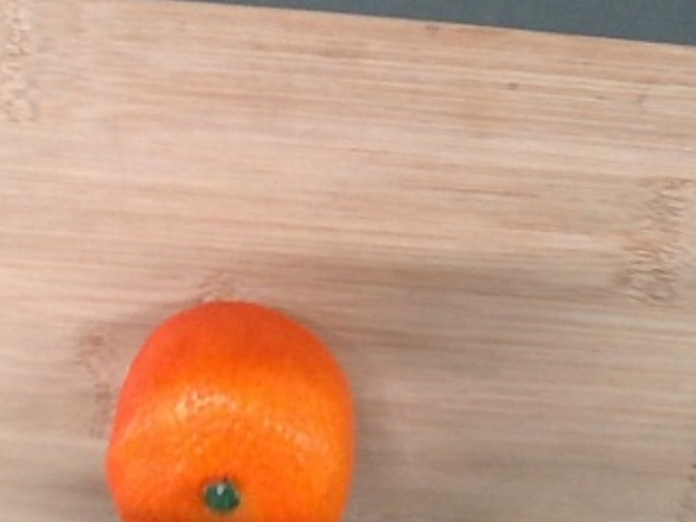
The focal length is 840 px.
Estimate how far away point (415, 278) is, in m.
0.239
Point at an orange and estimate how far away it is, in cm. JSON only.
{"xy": [233, 432], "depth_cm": 19.6}
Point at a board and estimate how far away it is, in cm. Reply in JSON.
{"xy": [561, 250], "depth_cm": 23.5}
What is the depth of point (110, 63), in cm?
22.4
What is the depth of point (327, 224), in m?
0.235
